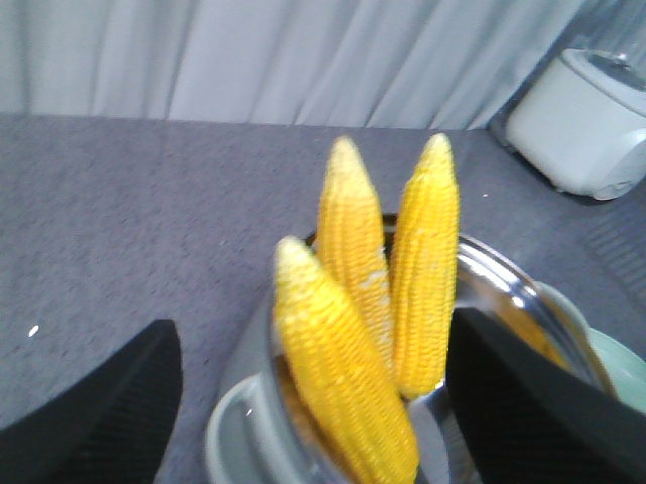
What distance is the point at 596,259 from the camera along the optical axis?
28.61 inches

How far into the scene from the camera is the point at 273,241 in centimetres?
52.7

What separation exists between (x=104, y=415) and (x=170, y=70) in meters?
0.55

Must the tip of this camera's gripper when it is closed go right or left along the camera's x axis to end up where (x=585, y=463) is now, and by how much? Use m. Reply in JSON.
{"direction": "right", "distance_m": 0.035}

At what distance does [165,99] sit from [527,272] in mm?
500

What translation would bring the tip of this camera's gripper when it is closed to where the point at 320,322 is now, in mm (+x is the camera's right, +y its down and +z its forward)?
(3, 17, 112)

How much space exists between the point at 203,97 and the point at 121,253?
9.69 inches

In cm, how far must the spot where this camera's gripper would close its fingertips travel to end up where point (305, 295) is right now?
11.0

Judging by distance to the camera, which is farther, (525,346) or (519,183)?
(519,183)

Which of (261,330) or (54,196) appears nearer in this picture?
(261,330)

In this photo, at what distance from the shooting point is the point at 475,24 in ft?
2.41

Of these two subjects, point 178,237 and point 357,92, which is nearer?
point 178,237

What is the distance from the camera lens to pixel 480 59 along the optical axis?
2.546 feet

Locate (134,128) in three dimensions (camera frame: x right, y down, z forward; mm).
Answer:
(-207, -107, 580)

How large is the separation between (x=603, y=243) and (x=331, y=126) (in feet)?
1.47

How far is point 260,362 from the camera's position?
27.1 cm

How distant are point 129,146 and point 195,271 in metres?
0.18

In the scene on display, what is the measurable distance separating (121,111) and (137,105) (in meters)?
0.02

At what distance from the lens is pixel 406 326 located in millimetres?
354

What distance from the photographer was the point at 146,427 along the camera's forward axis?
0.10m

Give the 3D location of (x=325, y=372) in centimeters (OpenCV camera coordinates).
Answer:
(0.5, 7.3, 24.2)

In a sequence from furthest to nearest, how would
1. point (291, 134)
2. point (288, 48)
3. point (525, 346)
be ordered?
point (291, 134)
point (288, 48)
point (525, 346)

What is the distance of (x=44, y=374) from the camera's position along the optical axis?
1.157 feet

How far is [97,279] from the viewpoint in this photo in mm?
422

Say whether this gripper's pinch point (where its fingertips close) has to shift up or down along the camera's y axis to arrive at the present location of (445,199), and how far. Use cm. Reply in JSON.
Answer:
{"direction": "up", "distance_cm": 4.6}

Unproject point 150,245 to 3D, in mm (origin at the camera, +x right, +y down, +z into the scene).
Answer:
(-152, 23, 467)

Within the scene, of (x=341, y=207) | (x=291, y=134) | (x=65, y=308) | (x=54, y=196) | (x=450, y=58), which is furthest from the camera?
(x=450, y=58)
